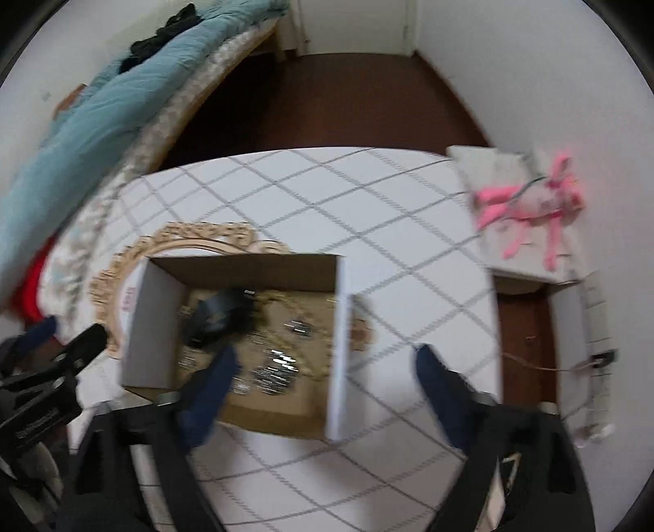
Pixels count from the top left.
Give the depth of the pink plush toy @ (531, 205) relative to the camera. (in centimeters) 47.0 centimeters
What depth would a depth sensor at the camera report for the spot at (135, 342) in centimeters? 16.4 centimeters
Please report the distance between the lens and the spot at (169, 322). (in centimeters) 21.4 centimeters
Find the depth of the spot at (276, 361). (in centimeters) 20.8 centimeters
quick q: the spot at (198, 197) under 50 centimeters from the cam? yes
